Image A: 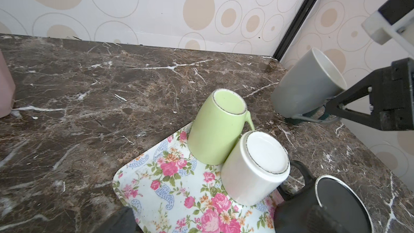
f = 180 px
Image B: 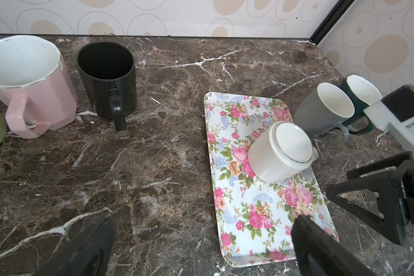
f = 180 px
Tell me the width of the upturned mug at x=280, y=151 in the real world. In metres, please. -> 0.108
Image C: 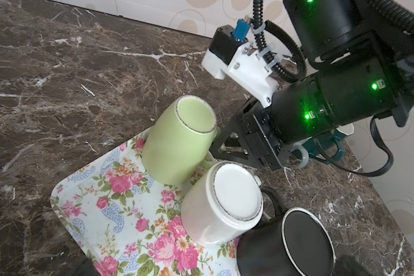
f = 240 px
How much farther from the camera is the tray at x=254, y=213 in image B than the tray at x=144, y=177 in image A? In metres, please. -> 0.051
